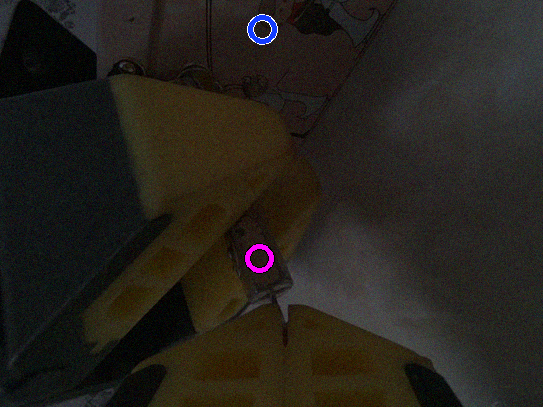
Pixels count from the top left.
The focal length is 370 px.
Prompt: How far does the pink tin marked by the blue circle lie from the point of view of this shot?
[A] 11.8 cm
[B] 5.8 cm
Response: A

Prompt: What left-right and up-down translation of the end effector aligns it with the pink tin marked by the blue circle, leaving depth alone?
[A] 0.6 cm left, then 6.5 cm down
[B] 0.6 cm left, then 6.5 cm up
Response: B

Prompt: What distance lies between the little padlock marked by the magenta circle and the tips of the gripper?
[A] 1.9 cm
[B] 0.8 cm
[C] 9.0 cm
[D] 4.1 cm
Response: A

